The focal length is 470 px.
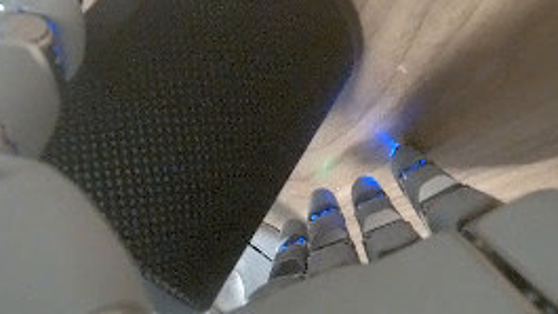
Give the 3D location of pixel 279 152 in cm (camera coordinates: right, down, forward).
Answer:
(0.1, -0.1, 14.3)

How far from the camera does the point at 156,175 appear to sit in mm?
129

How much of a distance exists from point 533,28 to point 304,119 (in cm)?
6.8

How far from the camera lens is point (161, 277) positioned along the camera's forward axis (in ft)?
0.424

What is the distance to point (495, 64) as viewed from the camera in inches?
5.18

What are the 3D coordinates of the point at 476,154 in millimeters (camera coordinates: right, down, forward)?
(76, -1, 174)

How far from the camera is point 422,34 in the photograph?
5.56 inches

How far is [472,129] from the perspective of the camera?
162mm

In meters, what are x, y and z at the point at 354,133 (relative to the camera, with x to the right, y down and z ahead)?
(0.037, -0.010, 0.220)

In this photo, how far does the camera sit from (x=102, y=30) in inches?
4.94

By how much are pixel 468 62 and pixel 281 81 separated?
0.186 feet

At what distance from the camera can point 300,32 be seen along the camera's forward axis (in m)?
0.142

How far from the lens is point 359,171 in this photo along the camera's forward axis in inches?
9.95

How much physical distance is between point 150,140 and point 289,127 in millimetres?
40

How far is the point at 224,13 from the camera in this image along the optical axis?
0.443 ft
